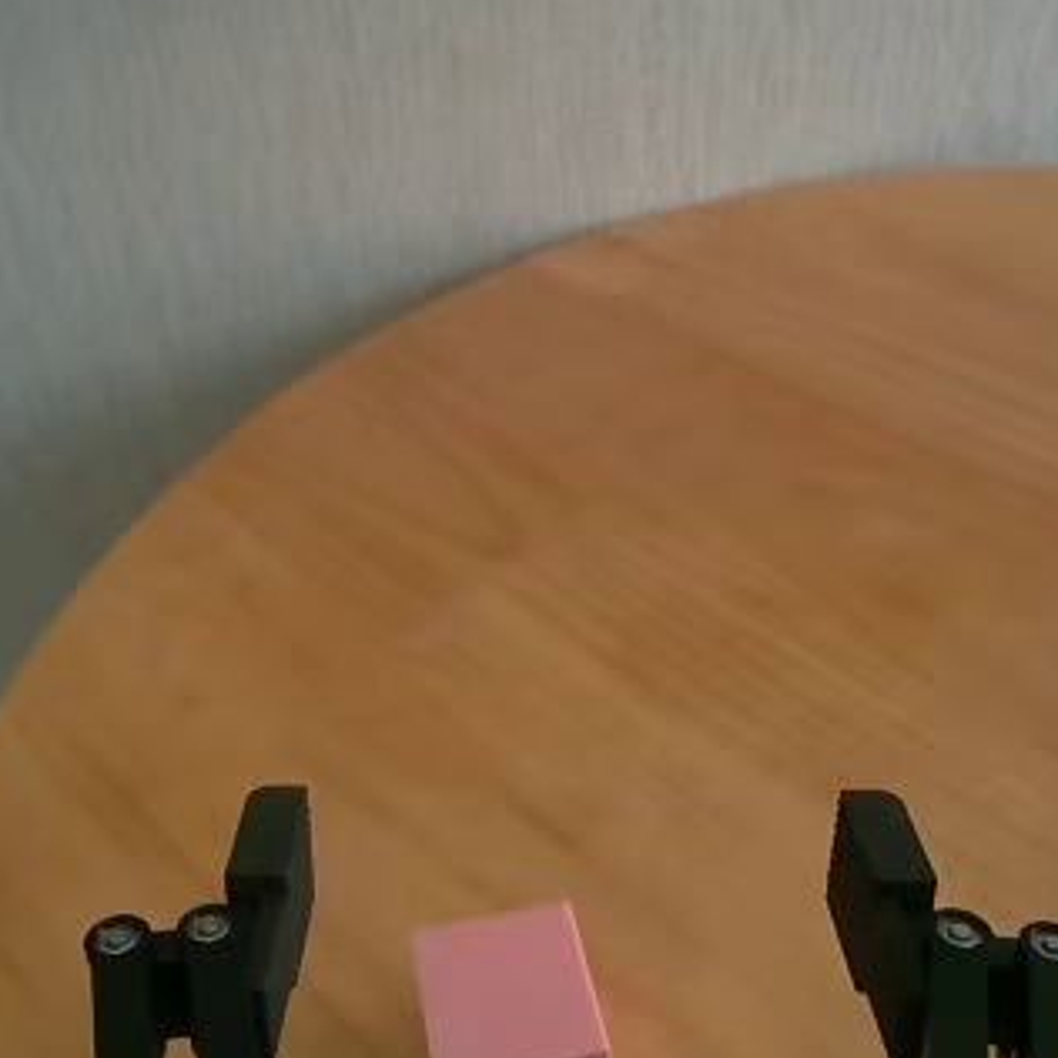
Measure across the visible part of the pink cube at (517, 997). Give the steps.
Real span: about 3.0 cm
Endpoints: (423, 1014), (595, 984)
Apparent span = sqrt((595 - 423)^2 + (1014 - 984)^2) = 175 px
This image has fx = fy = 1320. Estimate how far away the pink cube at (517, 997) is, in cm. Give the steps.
Distance from the camera = focal length * real span / apparent span = 1320 * 3.0 / 175 = 22.6 cm
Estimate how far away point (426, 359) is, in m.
0.430
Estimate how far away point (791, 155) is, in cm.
49.0
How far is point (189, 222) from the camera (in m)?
0.442
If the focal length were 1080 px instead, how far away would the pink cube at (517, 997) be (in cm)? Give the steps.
Distance from the camera = focal length * real span / apparent span = 1080 * 3.0 / 175 = 18.5 cm
